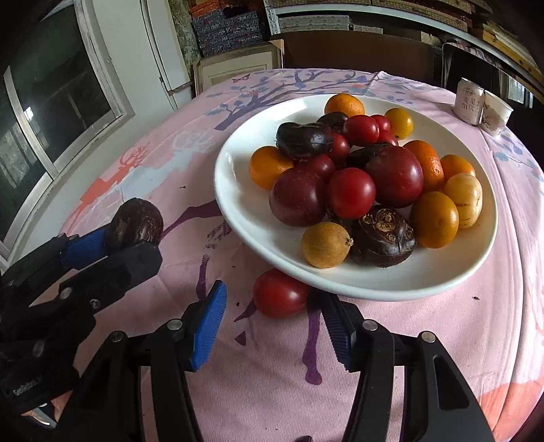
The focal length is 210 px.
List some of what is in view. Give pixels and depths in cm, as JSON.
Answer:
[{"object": "red tomato", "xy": [281, 293], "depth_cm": 10.8}]

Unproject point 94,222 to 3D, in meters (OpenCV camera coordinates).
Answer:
(-0.249, -0.013, 0.211)

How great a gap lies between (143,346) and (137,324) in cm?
8.6

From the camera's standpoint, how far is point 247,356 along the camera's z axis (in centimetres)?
10.9

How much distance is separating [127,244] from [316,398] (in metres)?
0.128

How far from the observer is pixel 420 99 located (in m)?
0.291

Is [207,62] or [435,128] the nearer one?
[435,128]

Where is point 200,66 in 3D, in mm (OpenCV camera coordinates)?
(-498, -1129, 1028)

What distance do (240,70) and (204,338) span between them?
54.40 inches

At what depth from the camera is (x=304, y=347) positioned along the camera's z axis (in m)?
0.107

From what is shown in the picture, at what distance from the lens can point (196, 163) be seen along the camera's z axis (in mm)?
239

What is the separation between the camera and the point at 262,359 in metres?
0.107

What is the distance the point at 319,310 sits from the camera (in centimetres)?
11.9

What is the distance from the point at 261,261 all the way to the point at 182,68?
62.51 inches

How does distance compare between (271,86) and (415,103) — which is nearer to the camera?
(415,103)

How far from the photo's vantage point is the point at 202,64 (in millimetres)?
1023

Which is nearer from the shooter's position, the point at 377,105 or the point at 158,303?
the point at 158,303

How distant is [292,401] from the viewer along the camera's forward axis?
88 millimetres
